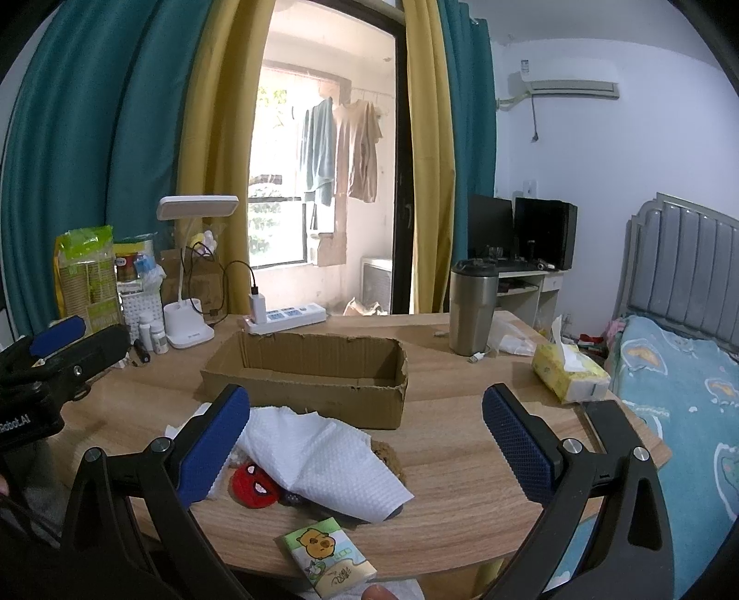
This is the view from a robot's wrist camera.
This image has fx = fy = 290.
- Please tell me the depth of the red spider-face plush as seen from the camera. In metres, please. Return JSON.
- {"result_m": 0.206}
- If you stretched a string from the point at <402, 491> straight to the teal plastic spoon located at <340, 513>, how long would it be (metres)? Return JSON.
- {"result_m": null}
